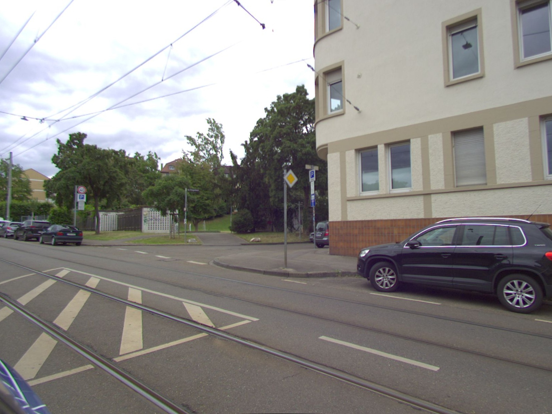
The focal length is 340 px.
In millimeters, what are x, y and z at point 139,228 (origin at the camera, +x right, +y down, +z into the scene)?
(-14304, 2175, 36380)

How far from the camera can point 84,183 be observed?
33468 millimetres

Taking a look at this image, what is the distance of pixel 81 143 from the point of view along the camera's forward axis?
31.2 meters

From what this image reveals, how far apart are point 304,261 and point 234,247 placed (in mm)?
10724

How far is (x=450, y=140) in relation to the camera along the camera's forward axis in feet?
34.5

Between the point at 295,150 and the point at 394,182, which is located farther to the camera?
the point at 295,150

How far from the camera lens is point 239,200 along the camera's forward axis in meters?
31.9

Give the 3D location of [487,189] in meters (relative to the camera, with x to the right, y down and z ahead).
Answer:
(6.08, -0.48, 9.75)

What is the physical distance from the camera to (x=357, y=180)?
41.7ft

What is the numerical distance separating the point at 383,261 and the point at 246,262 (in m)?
5.36

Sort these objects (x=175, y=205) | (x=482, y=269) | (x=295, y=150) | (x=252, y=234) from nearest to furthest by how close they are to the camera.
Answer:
(x=482, y=269), (x=295, y=150), (x=175, y=205), (x=252, y=234)

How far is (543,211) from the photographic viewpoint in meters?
8.88

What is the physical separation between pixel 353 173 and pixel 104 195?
99.3ft

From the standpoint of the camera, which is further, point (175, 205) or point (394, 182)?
point (175, 205)

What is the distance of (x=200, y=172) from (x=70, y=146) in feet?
53.8

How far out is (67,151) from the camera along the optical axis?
104ft

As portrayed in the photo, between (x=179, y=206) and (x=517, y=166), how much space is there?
72.3 feet

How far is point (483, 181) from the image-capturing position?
10026 millimetres

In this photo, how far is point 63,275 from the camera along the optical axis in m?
9.46

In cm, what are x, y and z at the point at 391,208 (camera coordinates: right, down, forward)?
(393, 5, 1165)

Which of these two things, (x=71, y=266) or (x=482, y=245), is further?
(x=71, y=266)

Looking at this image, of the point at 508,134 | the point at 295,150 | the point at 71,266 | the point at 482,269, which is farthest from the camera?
the point at 295,150

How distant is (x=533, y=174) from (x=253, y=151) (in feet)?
93.0
